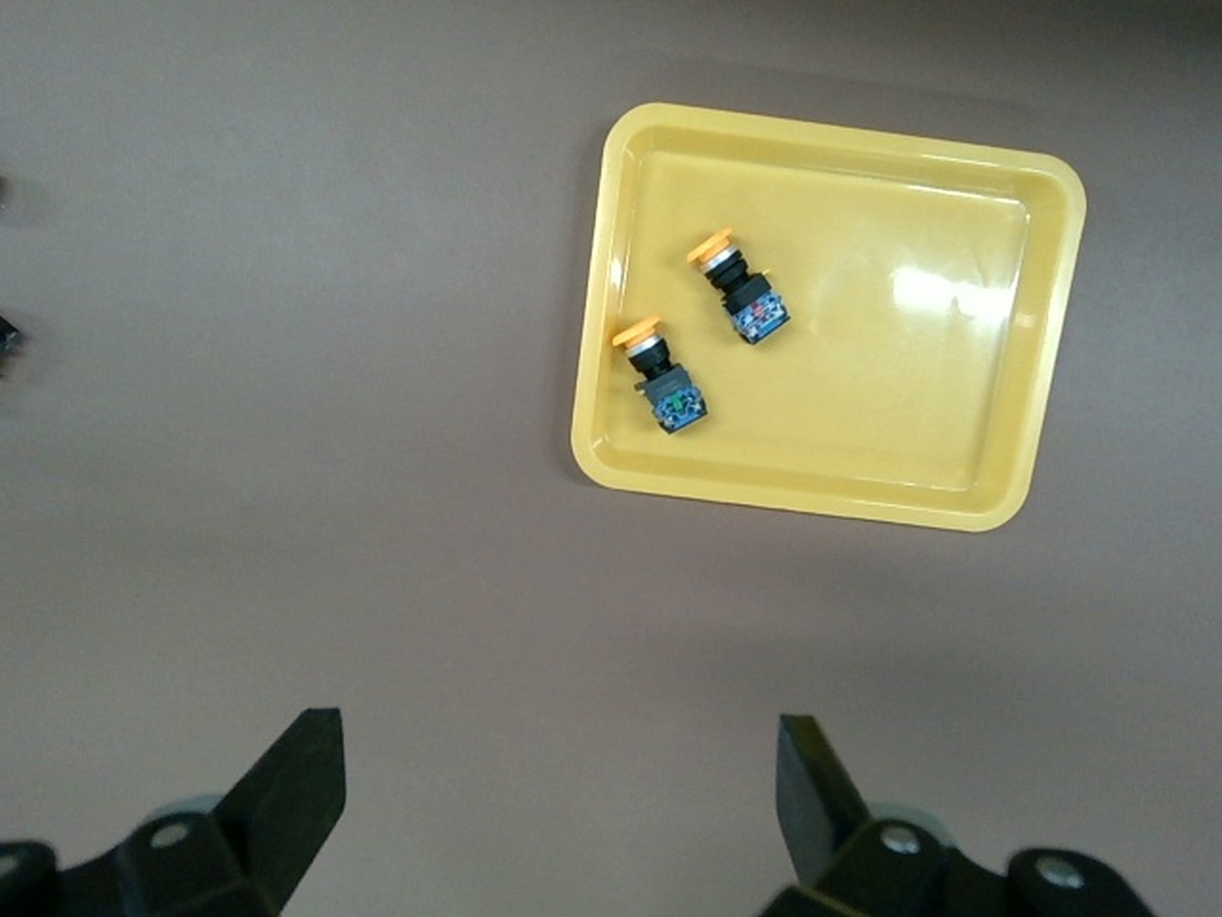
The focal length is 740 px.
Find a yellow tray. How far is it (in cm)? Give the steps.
Pixel: (919, 253)
Endpoints: (588, 289), (1054, 348)
Apparent size = √((1054 − 588)² + (348 − 289)²) = 470 px
Real size ≈ 33.5 cm
Depth = focal length × real size / apparent size = 740 × 33.5 / 470 = 52.7 cm
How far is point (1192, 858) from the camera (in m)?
0.60
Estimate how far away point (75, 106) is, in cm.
52.1
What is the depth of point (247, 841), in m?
0.11
